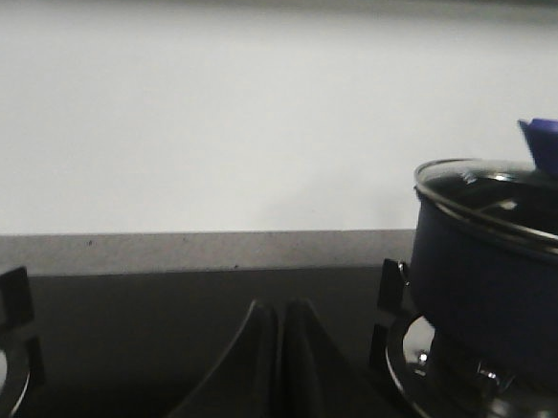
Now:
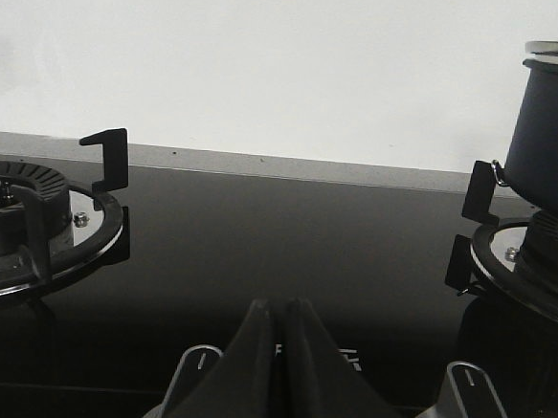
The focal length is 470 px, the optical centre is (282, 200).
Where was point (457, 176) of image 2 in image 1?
[378, 236]
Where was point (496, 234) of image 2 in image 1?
[409, 328]
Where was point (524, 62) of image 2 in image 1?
[416, 189]
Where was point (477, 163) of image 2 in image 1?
[386, 261]
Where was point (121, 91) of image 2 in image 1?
[25, 184]
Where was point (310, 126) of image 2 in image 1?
[231, 200]
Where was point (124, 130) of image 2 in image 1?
[22, 269]
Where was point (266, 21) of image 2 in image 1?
[175, 105]
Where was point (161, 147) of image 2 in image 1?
[76, 236]
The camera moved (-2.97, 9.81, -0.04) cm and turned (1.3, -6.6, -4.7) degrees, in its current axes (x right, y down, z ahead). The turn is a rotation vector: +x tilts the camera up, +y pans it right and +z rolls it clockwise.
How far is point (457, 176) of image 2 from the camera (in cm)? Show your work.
Same point in image 1: (378, 236)
Lens distortion: small
Without the rotation = (378, 236) rotated by (-1.3, 6.6, 4.7) degrees = (432, 258)
Parallax in y = 258 - 176 = 82 px
Pixels from centre = 258 - 200 = 58 px
Depth = (focal length * move down - pixels from centre * move ahead) / parallax = (470 * 9.81 - 58 * (-0.04)) / 82 = (4610.7 - (-2.32)) / 82 = 4613.02 / 82 = 56.3 cm
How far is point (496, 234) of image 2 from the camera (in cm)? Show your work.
Same point in image 1: (409, 328)
Lens distortion: small
Without the rotation = (409, 328) rotated by (-1.3, 6.6, 4.7) degrees = (458, 357)
Parallax in y = 357 - 234 = 123 px
Pixels from centre = 357 - 200 = 157 px
Depth = (focal length * move down - pixels from centre * move ahead) / parallax = (470 * 9.81 - 157 * (-0.04)) / 123 = (4610.7 - (-6.28)) / 123 = 4616.98 / 123 = 37.5 cm
